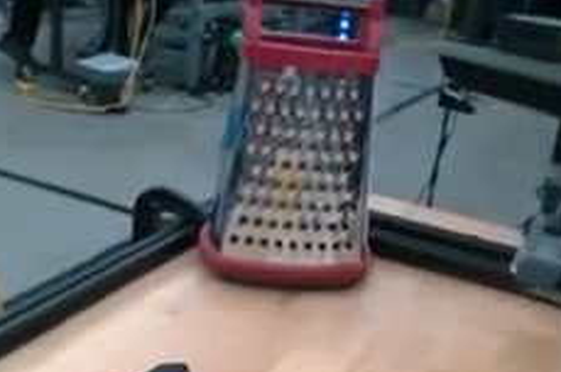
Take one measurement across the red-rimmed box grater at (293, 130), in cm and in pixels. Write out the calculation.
True size ≈ 11.5 cm
Edges: (230, 123), (368, 139)
Apparent size = √((368 − 230)² + (139 − 123)²) = 139 px
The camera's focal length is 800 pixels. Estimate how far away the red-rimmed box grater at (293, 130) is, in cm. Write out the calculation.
Depth = focal length × true size / apparent size = 800 × 11.5 / 139 = 66.2 cm
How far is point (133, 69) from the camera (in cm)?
446.3
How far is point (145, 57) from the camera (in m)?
4.79
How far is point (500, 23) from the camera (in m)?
1.22
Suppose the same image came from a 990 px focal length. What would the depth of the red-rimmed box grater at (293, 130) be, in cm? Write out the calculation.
Depth = focal length × true size / apparent size = 990 × 11.5 / 139 = 81.9 cm
